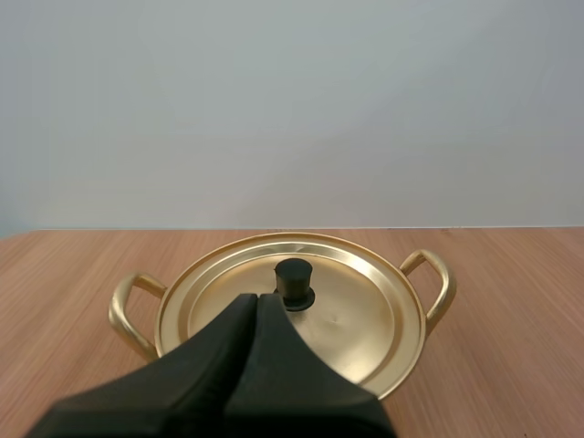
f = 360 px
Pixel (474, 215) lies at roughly 442 millimeters from the camera.
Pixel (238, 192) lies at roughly 418 millimeters from the camera.
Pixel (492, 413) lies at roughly 236 millimeters from the camera.
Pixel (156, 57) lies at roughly 340 millimeters from the camera.
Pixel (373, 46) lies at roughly 339 millimeters from the camera.
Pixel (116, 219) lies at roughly 434 millimeters from the camera.
